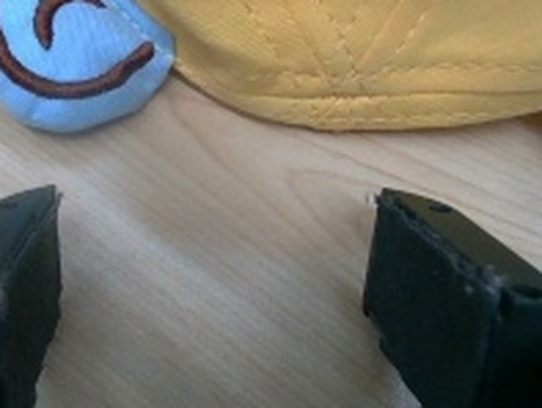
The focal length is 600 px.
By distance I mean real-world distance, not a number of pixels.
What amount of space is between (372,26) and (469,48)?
0.059 ft

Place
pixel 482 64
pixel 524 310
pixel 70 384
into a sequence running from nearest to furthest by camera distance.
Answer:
pixel 524 310 < pixel 70 384 < pixel 482 64

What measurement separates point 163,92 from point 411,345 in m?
0.076

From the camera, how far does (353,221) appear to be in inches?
4.80

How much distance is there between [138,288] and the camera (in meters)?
0.108

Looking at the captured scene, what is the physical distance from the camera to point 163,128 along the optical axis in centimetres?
12.6

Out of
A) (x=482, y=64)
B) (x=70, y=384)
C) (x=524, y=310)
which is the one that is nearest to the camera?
(x=524, y=310)

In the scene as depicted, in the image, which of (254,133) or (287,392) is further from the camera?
(254,133)

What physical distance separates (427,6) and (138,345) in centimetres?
7.9

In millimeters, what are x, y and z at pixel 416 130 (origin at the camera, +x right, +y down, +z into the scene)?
(30, -15, 135)

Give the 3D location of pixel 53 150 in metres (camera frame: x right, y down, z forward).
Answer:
(-0.045, -0.011, 0.119)

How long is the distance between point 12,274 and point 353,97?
78mm

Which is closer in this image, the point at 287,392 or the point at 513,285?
the point at 513,285

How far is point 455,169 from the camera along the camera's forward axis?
0.132m

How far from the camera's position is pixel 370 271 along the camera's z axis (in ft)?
0.355

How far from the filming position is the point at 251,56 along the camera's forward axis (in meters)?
0.113

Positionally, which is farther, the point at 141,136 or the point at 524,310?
the point at 141,136

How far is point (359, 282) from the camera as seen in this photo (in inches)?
4.56

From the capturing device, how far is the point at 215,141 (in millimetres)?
126

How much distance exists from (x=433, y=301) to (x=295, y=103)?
0.055 metres

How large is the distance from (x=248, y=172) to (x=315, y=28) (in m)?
0.030

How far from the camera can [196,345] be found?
105 mm

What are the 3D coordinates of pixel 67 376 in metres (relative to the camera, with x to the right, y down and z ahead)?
(-0.035, 0.030, 0.098)
